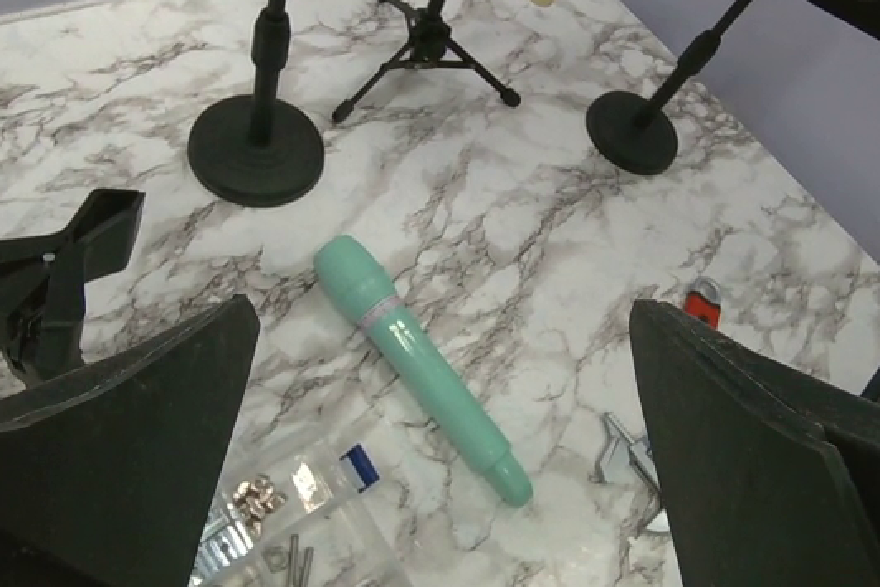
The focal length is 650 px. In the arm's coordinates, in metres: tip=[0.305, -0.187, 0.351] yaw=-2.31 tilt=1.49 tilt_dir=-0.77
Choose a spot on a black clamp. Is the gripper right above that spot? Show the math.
Black clamp: pixel (48, 280)
Going straight down, the gripper lands at: (298, 553)
Gap right in the image ≈ -0.119 m
Gap up in the image ≈ 0.051 m
Image right, in the arm's axes = (cos(yaw), sin(yaw)) = (cos(-2.31), sin(-2.31)) = (-0.674, -0.739)
Image up, in the arm's axes = (-sin(yaw), cos(yaw)) = (0.739, -0.674)
Move = gap right × image right + gap up × image up = -0.119 × (-0.674, -0.739) + 0.051 × (0.739, -0.674) = (0.118, 0.054) m
Goal = tip + move = (0.305, -0.187) + (0.118, 0.054) = (0.423, -0.133) m
Length of the move = √(0.118² + 0.054²) = 0.130 m
Lined up (within 0.02 m)? 0.130 ≥ 0.02, so no
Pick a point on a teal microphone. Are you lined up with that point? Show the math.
Teal microphone: pixel (420, 371)
Going straight down, the gripper lands at: (298, 553)
Gap right in the image ≈ 0.066 m
Gap up in the image ≈ 0.119 m
Image right, in the arm's axes = (cos(yaw), sin(yaw)) = (cos(-2.31), sin(-2.31)) = (-0.674, -0.739)
Image up, in the arm's axes = (-sin(yaw), cos(yaw)) = (0.739, -0.674)
Move = gap right × image right + gap up × image up = 0.066 × (-0.674, -0.739) + 0.119 × (0.739, -0.674) = (0.043, -0.129) m
Goal = tip + move = (0.305, -0.187) + (0.043, -0.129) = (0.348, -0.316) m
Length of the move = √(0.043² + (-0.129)²) = 0.136 m
Lined up (within 0.02 m)? 0.136 ≥ 0.02, so no
